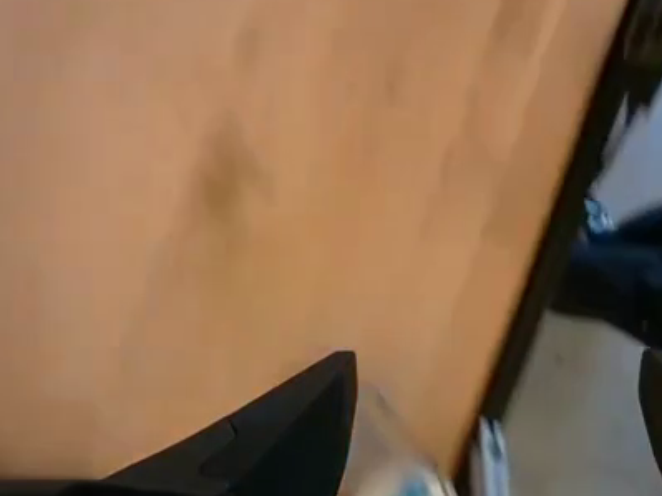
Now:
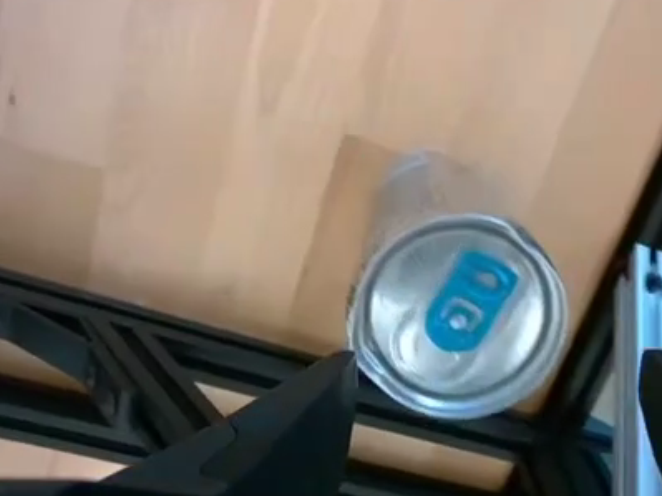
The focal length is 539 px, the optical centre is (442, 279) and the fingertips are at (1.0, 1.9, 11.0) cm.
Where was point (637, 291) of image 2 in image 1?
[484, 459]
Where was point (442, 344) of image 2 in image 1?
out of view
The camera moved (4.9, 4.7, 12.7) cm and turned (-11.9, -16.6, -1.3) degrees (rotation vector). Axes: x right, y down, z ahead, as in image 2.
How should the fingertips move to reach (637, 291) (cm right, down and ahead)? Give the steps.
Same point in image 1: (484, 459)
Lens distortion: small
With the camera's turn undone = (484, 459) rotated by (11.9, 16.6, 1.3) degrees = (641, 351)
Parallax in y = 351 − 291 = 60 px
Pixels from centre = 351 − 279 = 72 px
Depth = (focal length × move down − pixels from centre × move ahead) ÷ parallax = (539 × 4.7 − 72 × 12.7) ÷ 60 = (2533.3 − 914.4) ÷ 60 = 1618.9 ÷ 60 = 27.0 cm
Right of the camera = (x − centre x) × depth ÷ focal length = (637 − 442) × 27.0 ÷ 539 = 9.8 cm
Down from the camera = (y − centre y) × depth ÷ focal length = (291 − 279) × 27.0 ÷ 539 = 0.6 cm
Offset = (right, down, depth) − fingertips = (9.8, 0.6, 27.0) − (1.0, 1.9, 11.0) = (8.8, -1.3, 16.0) cm
Between the fingers? no
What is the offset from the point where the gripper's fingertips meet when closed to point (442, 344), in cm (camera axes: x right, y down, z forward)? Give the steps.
Same point in image 1: out of view, so can't triangulate
Depth by eye ≈ 13.6 cm
Right of the camera = (x − centre x) × depth ÷ focal length = (442 − 442) × 13.6 ÷ 539 = 0.0 cm
Down from the camera = (y − centre y) × depth ÷ focal length = (344 − 279) × 13.6 ÷ 539 = 1.6 cm
Offset = (right, down, depth) − fingertips = (0.0, 1.6, 13.6) − (1.0, 1.9, 11.0) = (-1.0, -0.3, 2.6) cm
Between the fingers? no
